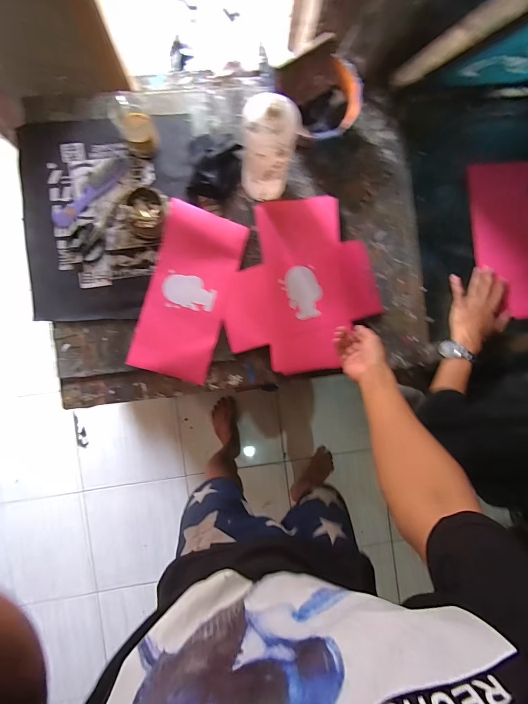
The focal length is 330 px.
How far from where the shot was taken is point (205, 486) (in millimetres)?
756

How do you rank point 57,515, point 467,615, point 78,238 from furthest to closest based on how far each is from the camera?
1. point 57,515
2. point 78,238
3. point 467,615

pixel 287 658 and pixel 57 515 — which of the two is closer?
pixel 287 658

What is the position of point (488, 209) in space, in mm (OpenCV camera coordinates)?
(526, -334, 776)

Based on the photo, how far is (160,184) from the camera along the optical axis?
69.4 cm

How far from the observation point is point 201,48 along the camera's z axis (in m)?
0.94

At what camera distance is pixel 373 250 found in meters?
0.75

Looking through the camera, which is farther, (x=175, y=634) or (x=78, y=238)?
(x=78, y=238)

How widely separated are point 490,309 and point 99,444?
1383mm

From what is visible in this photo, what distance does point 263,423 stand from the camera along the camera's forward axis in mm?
1366

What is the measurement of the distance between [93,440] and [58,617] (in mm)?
685

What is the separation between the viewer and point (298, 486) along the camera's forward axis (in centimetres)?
134.8

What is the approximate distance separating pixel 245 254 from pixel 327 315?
0.726ft

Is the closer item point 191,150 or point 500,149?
point 191,150

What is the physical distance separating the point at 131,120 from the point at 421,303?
0.69m

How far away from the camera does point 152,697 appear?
9.06 inches

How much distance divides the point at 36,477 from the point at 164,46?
63.88 inches

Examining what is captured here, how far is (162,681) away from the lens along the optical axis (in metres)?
0.24

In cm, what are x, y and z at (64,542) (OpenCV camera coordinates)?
(-79.6, 76.0, 132.1)

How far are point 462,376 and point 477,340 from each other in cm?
9.1

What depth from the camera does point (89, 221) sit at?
2.260 feet

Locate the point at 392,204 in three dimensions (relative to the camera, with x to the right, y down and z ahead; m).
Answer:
(0.291, -0.335, 0.753)

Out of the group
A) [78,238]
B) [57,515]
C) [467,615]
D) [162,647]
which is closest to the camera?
[467,615]
